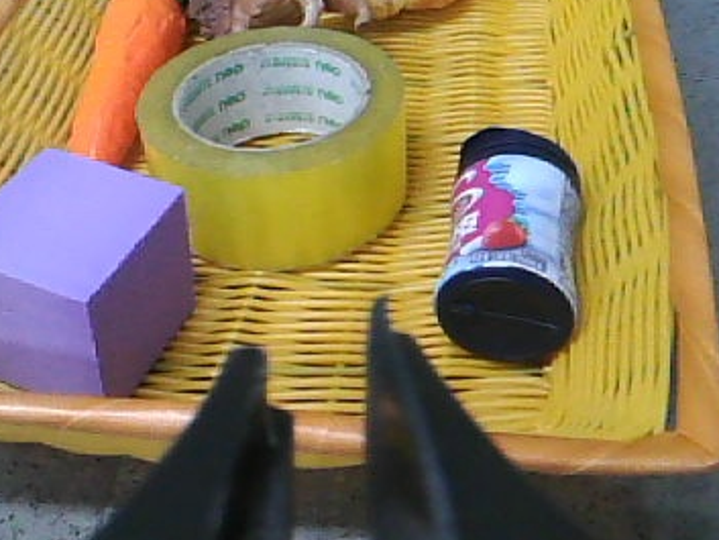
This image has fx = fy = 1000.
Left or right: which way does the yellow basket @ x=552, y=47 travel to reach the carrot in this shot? left
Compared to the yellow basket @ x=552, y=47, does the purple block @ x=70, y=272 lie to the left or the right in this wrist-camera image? left
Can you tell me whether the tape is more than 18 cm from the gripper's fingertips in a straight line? Yes
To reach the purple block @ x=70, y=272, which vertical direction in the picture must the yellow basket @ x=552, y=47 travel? down
